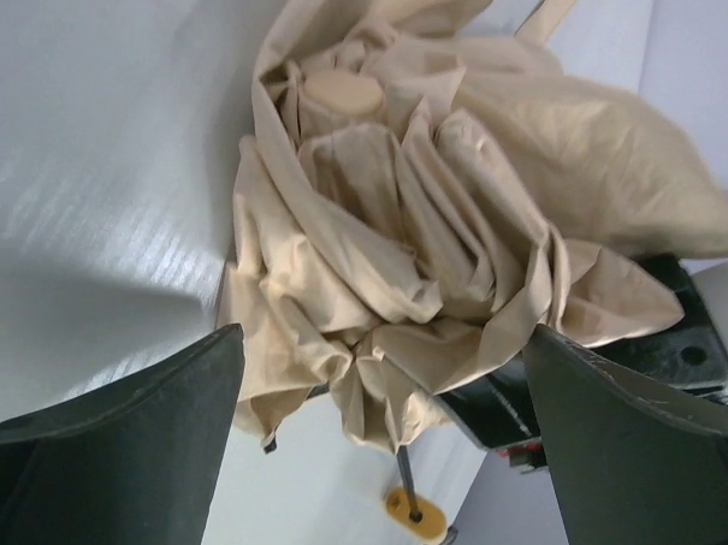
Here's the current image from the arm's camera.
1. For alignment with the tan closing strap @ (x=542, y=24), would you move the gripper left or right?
right
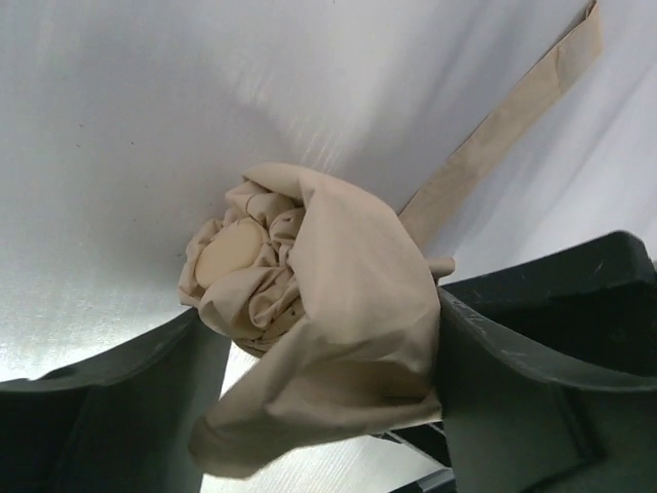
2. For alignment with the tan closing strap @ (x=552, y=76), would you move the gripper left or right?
right
